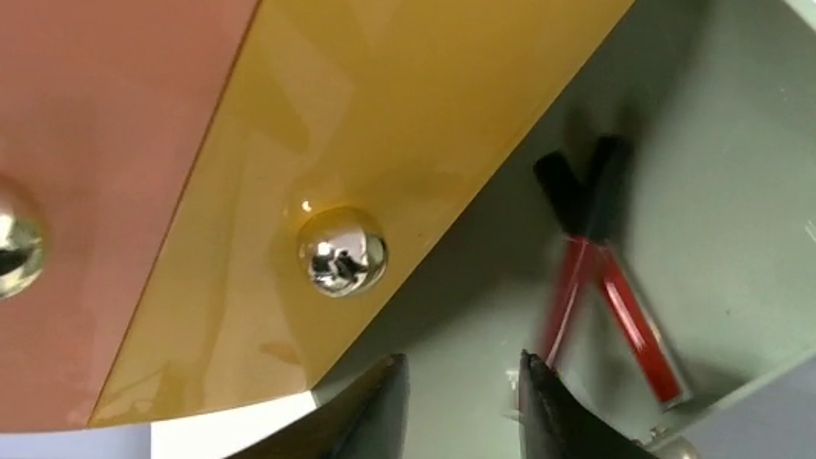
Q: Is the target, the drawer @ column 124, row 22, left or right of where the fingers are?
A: Left
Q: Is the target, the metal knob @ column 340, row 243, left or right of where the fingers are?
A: Left
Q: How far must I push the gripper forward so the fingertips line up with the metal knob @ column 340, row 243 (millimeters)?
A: 22 mm
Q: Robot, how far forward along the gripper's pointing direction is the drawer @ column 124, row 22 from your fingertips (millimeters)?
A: 6 mm
